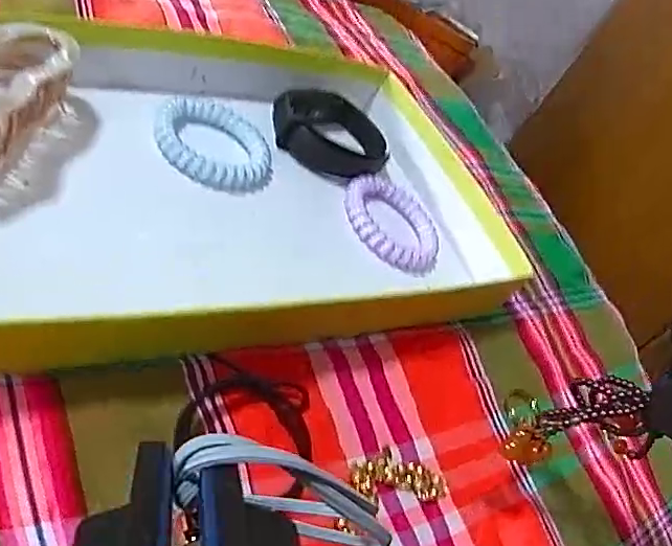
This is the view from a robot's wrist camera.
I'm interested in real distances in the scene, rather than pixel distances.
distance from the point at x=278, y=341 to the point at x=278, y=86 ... 0.163 metres.
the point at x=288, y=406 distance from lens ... 0.220 metres.
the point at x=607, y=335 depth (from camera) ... 0.381 metres.
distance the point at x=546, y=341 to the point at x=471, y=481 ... 0.117 metres.
